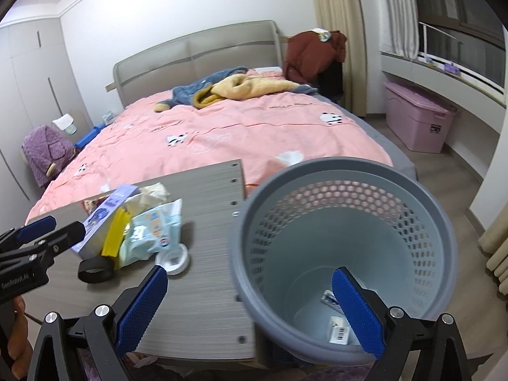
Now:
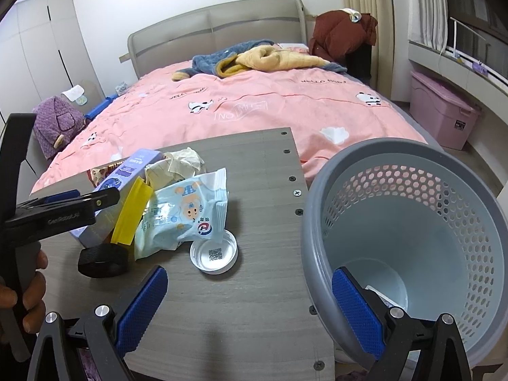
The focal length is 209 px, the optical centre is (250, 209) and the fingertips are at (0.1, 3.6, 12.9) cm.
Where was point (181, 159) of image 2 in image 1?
[151, 193]
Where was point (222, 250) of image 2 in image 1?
[178, 258]
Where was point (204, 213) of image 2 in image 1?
[164, 232]
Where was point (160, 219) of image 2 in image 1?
[135, 237]
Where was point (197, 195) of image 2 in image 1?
[160, 220]
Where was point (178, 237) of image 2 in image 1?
[148, 249]
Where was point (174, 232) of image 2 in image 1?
[145, 246]
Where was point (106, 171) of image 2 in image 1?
[97, 202]
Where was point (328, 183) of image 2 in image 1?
[254, 205]
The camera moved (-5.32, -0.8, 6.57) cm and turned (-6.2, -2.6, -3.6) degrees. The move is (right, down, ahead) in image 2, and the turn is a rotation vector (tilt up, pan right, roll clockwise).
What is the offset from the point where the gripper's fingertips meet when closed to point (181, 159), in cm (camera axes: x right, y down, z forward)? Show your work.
Same point in image 1: (151, 193)
Lens distortion: too large to triangulate
Depth ≈ 22.0 cm
Right of the camera ≈ -7.7 cm
Down from the camera ≈ -5.6 cm
Offset = (right, down, depth) - fingertips = (-7.7, -5.6, 22.0) - (0.1, 3.6, 12.9) = (-7.8, -9.2, 9.1) cm
Between the fingers? no
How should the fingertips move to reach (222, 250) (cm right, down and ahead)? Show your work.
Same point in image 1: (178, 258)
Lens distortion: too large to triangulate
Depth ≈ 17.5 cm
Right of the camera = (x - centre x) * depth / focal length = (222 - 250) * 17.5 / 209 = -2.3 cm
Down from the camera = (y - centre y) * depth / focal length = (250 - 209) * 17.5 / 209 = 3.4 cm
Offset = (right, down, depth) - fingertips = (-2.3, 3.4, 17.5) - (0.1, 3.6, 12.9) = (-2.4, -0.2, 4.6) cm
Between the fingers? no
